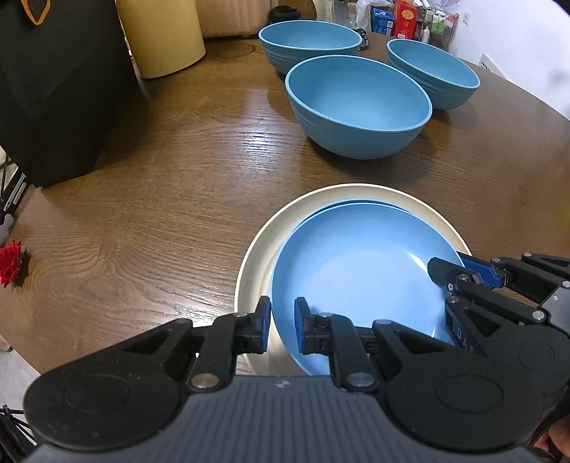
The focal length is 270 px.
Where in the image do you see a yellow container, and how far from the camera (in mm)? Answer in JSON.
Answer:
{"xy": [160, 36], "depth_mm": 313}

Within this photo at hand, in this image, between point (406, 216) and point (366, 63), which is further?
point (366, 63)

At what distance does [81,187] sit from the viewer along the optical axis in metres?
0.271

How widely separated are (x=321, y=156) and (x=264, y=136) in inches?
2.76

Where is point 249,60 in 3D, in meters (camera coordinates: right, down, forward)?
(-0.056, -0.310, 0.386)

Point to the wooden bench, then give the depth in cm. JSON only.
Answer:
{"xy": [160, 199], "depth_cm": 25.0}

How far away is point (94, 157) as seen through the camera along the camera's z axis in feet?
0.952

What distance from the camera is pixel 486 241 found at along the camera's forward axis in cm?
21.1

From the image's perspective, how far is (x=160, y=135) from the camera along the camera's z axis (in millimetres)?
300

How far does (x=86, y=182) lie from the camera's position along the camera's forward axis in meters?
0.274

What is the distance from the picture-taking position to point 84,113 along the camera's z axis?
26.0 cm

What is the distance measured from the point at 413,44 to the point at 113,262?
0.507 meters

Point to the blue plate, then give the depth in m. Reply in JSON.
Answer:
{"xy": [360, 281], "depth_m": 0.185}

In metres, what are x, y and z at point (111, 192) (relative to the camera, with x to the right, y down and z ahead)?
(-0.200, -0.053, 0.261)

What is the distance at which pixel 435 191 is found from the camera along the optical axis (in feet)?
0.791

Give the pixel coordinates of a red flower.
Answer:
(11,263)

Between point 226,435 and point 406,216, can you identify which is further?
point 406,216

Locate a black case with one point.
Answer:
[60, 89]

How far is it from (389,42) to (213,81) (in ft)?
0.910

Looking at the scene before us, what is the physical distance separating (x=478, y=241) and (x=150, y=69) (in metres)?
0.554

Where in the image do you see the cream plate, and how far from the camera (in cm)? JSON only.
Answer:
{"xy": [257, 263], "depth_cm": 19.6}

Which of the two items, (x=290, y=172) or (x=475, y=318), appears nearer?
(x=475, y=318)

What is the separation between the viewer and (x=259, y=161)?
10.44 inches
